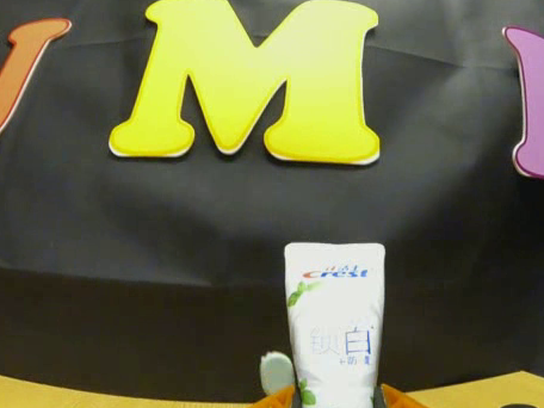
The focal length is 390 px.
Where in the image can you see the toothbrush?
[274,372]

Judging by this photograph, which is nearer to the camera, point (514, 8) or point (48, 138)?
point (48, 138)

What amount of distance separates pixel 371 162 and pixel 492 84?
0.257 m

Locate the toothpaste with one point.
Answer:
[334,397]

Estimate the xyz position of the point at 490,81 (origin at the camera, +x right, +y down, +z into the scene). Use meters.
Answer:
(0.326, -0.228, 0.496)

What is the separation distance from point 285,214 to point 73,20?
51.3cm

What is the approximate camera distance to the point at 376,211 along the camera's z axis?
0.465 meters

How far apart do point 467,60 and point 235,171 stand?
15.98 inches

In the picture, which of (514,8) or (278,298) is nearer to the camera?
(278,298)

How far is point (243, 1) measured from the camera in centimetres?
51.7

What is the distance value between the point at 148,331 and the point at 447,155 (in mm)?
463

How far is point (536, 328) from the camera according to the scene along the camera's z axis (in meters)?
0.455

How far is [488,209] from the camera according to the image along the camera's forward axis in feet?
1.541

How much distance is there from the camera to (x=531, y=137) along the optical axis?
475 millimetres

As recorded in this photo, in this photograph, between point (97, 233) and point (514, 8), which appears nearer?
point (97, 233)

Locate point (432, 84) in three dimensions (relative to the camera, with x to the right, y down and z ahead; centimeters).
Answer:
(22.7, -20.9, 50.5)

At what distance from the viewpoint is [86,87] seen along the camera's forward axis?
0.480 metres

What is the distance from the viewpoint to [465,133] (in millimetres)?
480

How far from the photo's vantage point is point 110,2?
522 millimetres
